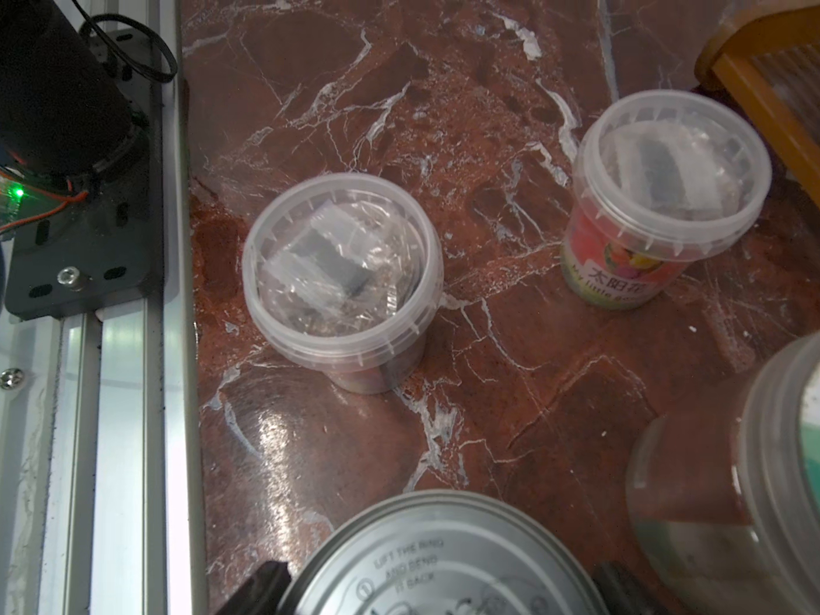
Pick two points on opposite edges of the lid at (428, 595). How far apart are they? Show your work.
Real size ≈ 6.6 cm
Edges: (286, 595), (598, 595)
Size in the image = 598 - 286 = 312 px
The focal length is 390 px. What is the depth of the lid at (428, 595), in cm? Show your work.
Depth = focal length · real size / size in the image = 390 · 6.6 / 312 = 8.2 cm
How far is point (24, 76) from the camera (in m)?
0.17
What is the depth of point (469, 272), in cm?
20.8
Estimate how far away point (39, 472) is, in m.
0.17
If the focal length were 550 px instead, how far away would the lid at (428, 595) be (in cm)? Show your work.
Depth = focal length · real size / size in the image = 550 · 6.6 / 312 = 11.6 cm
